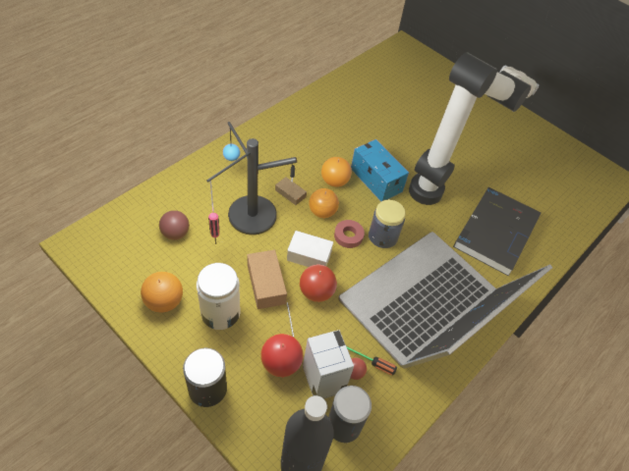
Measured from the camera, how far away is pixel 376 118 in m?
1.609

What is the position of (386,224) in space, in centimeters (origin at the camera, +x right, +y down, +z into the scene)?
(15.9, -2.5, 127.3)

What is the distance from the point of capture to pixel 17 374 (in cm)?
204.2

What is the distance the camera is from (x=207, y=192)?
140.0cm

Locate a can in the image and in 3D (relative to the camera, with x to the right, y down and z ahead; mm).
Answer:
(349,413), at (60, 304, 985)

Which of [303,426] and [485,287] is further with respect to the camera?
[485,287]

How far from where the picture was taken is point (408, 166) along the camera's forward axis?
1511 mm

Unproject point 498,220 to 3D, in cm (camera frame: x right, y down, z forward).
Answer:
(44.6, -3.7, 139.6)

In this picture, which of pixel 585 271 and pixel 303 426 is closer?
pixel 303 426

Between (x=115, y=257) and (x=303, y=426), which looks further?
(x=115, y=257)

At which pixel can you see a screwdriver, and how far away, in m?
(378, 363), 1.154 m

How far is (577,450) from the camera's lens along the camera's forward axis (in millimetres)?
2055

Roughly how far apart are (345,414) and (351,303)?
302mm

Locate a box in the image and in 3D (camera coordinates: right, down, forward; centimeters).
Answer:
(290, 190), at (-5.8, -10.8, 139.8)

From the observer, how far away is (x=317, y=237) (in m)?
1.297

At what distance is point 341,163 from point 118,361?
1.225 metres

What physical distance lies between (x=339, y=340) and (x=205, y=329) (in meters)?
0.299

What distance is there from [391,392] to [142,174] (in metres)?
1.858

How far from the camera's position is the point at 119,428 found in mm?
1964

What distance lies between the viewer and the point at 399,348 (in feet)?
3.888
